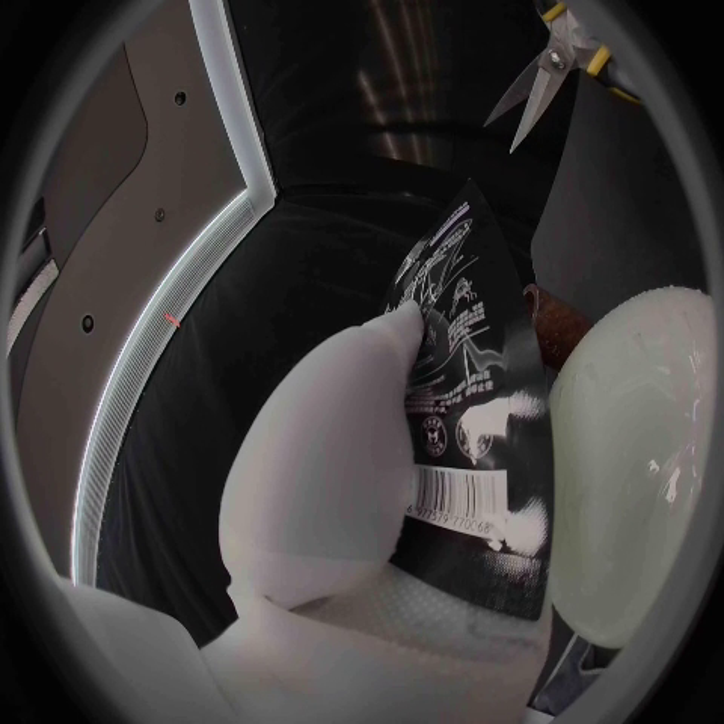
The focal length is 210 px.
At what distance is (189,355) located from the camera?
794 mm

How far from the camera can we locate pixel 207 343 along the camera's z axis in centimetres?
80.6

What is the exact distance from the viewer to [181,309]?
89.1cm

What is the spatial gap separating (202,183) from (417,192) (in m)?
1.16

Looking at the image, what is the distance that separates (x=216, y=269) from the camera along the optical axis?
1.02m

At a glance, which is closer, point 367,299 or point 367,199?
point 367,299

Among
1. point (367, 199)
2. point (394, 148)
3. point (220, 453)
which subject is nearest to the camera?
point (220, 453)

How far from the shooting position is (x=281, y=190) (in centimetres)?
113.5

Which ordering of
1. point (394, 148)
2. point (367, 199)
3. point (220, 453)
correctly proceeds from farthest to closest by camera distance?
point (367, 199)
point (394, 148)
point (220, 453)

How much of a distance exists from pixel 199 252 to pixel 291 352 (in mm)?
853

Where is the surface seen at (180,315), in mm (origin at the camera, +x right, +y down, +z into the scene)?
(-1056, -198, 888)

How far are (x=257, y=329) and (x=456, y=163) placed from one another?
1.05m

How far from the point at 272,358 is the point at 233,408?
0.22m

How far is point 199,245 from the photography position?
0.89 metres

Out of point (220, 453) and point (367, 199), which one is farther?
point (367, 199)

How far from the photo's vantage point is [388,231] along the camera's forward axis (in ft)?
2.99

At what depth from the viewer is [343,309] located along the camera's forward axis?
2.534 ft

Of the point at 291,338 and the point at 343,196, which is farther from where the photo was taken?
the point at 343,196

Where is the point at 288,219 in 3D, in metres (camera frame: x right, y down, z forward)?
(-0.457, -0.678, 1.087)

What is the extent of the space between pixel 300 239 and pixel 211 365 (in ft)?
2.20

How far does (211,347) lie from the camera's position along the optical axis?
0.79 meters

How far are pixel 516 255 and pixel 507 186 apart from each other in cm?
25.4

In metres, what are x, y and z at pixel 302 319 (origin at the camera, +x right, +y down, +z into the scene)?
(-0.245, -0.127, 0.783)
